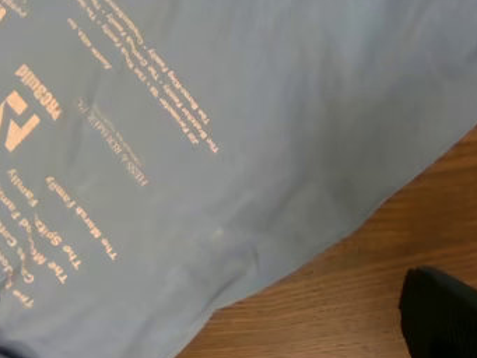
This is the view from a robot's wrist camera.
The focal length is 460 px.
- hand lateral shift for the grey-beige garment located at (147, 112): 4.0 cm to the left.
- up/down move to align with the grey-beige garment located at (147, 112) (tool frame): 6.7 cm down.
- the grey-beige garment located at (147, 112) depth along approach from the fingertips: 25.0 cm.
